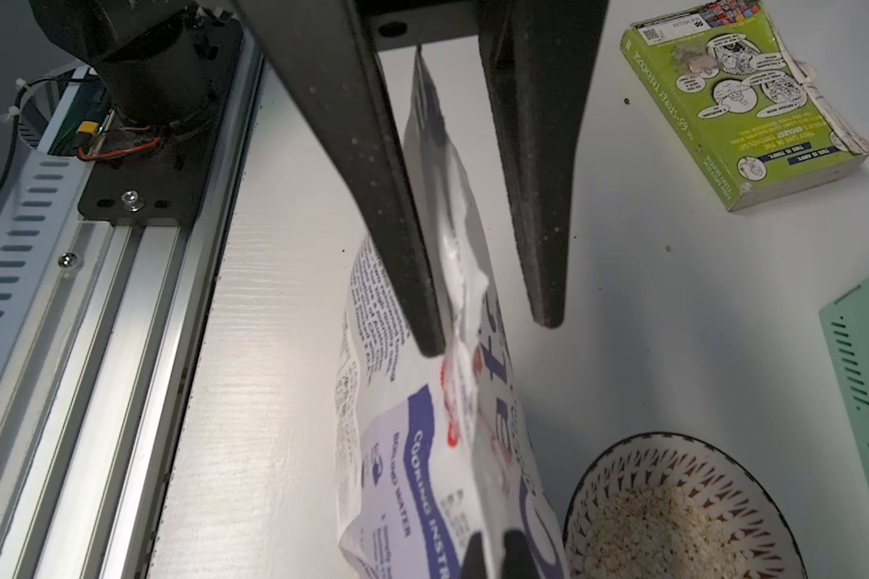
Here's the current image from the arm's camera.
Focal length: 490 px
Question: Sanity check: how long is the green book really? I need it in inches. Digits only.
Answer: 7.7

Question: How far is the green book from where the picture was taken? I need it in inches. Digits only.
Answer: 16.0

